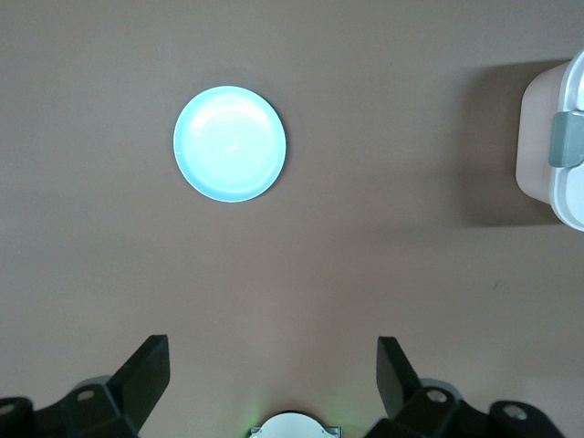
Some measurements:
Operator: Need depth of point (x=547, y=419) from the camera.
Robot: ~3.8 inches.
Operator: Point (x=399, y=348) further away than the blue plate at (x=229, y=144)? (Y/N)
Robot: N.
Operator: How far does the camera sit from point (x=406, y=275)?
Robot: ~24.7 inches.
Operator: Which object, point (x=294, y=287) or point (x=424, y=82), has more distance to the camera?
Robot: Point (x=294, y=287).
